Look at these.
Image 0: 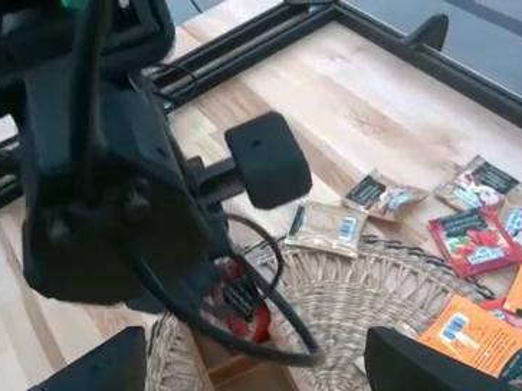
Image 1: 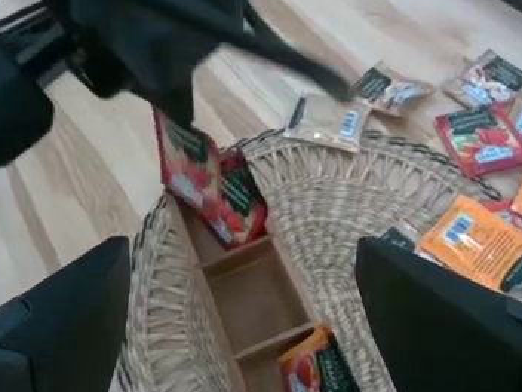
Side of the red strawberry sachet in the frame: right.
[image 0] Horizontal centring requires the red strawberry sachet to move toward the left.
